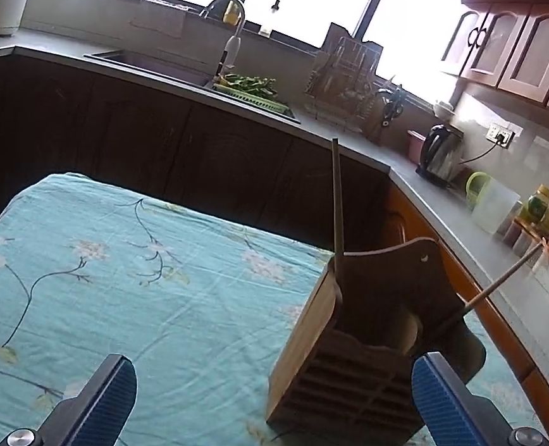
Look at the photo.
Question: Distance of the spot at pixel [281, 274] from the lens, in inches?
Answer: 19.6 inches

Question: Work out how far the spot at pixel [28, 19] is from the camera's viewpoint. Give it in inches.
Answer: 57.5 inches

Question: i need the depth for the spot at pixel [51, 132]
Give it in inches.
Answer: 44.5 inches

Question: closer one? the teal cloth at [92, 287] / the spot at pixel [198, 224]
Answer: the teal cloth at [92, 287]

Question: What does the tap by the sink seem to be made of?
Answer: It seems to be made of shiny metal.

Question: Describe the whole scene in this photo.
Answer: This is a kitchen, with a table in front covered by a light blue cloth with a floral branch pattern, and a brown slatted container with sticks in it standing on top. Behind it, a counter with dark cabinets below runs along the wall, with a sink, a tap and some greens under a bright window. On the right, the counter holds an electric kettle and some containers, with cupboards above.

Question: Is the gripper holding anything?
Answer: No, the gripper doesn't appear to be holding anything.

